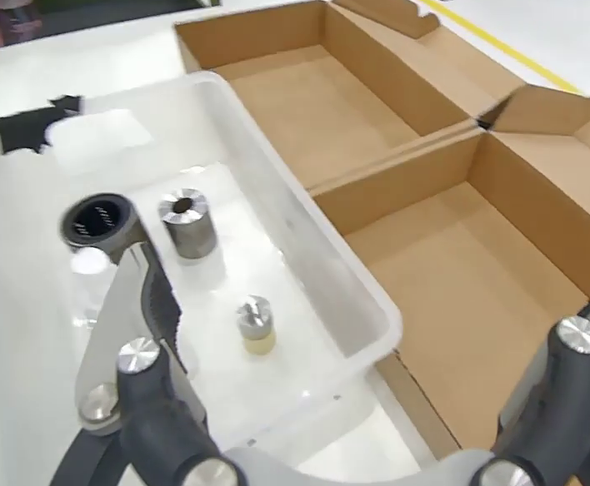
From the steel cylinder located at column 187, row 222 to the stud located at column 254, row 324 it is 10 cm.
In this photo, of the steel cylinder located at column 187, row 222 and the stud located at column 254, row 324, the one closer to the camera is the stud.
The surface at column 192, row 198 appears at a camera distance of 35 cm.
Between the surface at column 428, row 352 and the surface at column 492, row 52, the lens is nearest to the surface at column 428, row 352.
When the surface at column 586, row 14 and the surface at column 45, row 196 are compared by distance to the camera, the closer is the surface at column 45, row 196.
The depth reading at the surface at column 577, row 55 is 190 cm.
